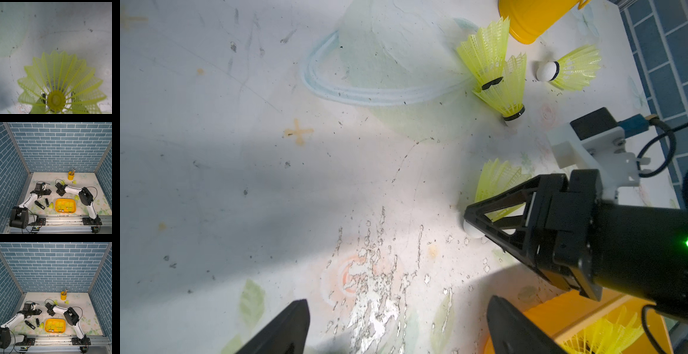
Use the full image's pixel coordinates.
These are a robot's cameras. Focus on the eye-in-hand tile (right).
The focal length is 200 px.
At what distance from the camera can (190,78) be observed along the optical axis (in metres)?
0.15

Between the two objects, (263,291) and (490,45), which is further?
(490,45)

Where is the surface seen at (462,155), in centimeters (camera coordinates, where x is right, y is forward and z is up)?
(8.0, 24.5, 3.8)

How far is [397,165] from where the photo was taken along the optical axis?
21.0 centimetres

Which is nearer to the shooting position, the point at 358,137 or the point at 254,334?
the point at 254,334

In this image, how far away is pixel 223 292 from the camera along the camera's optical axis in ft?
0.47

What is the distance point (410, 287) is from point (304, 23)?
265mm

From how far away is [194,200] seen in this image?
5.70 inches

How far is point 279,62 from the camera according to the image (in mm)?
181

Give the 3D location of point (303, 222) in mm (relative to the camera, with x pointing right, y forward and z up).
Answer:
(-80, 169, -27)

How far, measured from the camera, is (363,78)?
210mm

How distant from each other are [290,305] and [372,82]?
207 mm

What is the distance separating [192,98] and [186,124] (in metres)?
0.02

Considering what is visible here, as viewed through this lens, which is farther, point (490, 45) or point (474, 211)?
point (490, 45)

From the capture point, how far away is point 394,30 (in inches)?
9.25

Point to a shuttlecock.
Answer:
[499,179]

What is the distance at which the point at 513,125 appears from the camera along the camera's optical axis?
28.6cm

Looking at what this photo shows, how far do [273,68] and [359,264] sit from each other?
18.3 cm
